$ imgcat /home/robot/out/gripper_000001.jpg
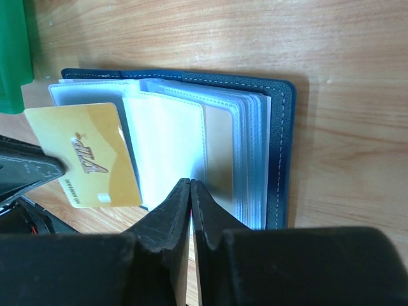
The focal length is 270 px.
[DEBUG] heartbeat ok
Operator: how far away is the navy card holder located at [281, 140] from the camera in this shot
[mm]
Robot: Approx. 113 mm.
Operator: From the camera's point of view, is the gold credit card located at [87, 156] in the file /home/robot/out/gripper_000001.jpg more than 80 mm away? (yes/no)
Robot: Yes.
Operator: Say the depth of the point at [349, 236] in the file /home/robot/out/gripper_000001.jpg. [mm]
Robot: Approx. 34 mm.
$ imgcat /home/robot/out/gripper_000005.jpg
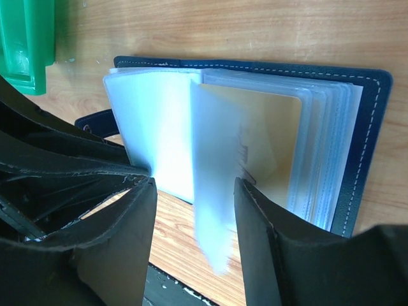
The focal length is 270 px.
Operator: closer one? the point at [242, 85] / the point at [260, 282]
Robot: The point at [260, 282].
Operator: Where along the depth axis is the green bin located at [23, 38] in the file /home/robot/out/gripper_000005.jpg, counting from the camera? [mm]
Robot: Approx. 193 mm.
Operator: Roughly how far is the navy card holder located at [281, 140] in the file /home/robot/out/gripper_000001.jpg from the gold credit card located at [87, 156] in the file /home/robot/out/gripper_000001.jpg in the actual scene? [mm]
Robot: Approx. 122 mm.
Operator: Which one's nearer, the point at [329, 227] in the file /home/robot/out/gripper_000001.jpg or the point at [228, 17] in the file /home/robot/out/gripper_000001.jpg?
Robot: The point at [329, 227] in the file /home/robot/out/gripper_000001.jpg.
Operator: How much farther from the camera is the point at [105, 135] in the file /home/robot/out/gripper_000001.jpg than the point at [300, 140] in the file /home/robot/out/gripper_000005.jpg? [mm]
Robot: 38 mm.
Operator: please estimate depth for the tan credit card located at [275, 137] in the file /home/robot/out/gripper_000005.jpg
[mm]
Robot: Approx. 129 mm.
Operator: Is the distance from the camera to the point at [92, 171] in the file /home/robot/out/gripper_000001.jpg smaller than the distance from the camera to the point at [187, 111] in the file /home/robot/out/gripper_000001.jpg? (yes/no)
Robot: No.
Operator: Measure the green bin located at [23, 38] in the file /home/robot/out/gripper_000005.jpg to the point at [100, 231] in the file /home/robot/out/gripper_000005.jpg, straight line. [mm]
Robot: Approx. 189 mm.
